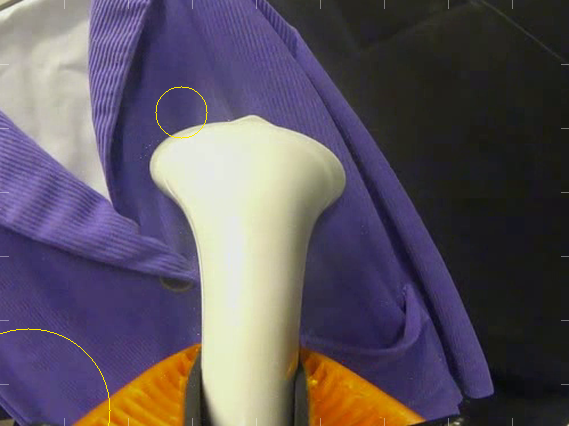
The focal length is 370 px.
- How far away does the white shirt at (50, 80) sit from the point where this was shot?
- Approximately 19.7 centimeters.
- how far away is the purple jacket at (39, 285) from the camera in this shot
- Approximately 19.0 centimeters.
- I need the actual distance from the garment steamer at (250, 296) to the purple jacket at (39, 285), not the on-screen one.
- Approximately 15.5 centimeters.
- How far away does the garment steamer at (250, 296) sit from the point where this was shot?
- Approximately 12.1 centimeters.
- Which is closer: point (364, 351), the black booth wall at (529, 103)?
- Point (364, 351).
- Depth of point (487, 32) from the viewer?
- Approximately 48.6 centimeters.
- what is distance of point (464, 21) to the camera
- Approximately 51.0 centimeters.
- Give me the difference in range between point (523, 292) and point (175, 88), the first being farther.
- Approximately 42.5 centimeters.
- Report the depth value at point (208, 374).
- Approximately 11.4 centimeters.
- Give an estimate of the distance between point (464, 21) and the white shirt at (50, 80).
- Approximately 63.1 centimeters.
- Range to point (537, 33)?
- Approximately 41.0 centimeters.
